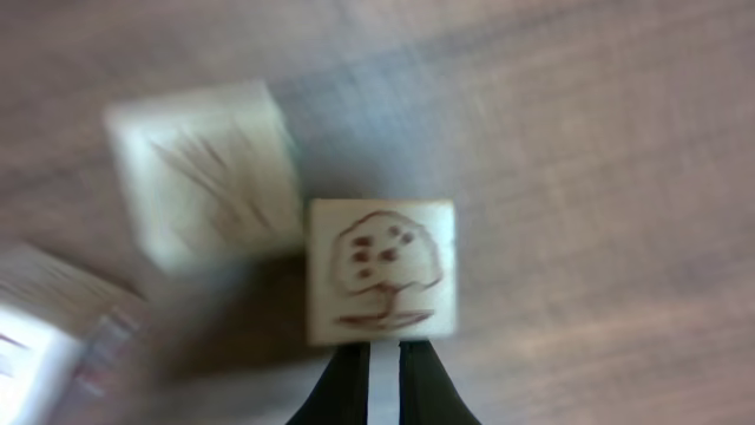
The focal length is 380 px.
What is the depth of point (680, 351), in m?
0.13
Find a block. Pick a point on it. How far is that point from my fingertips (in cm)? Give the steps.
Where the fingertips would meet: pixel (374, 349), depth: about 9.5 cm
Block: pixel (381, 295), depth: about 8.0 cm
Ahead = object depth - fingertip depth = 8.0 - 9.5 = -1.5 cm
Right of the fingertips: about 0.2 cm
Down from the fingertips: about -1.7 cm
Total distance = sqrt(ahead^2 + right^2 + down^2) = sqrt((-1.5)^2 + 0.2^2 + (-1.7)^2) = 2.3 cm
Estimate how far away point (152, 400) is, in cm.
10.3
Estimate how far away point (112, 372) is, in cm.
10.2
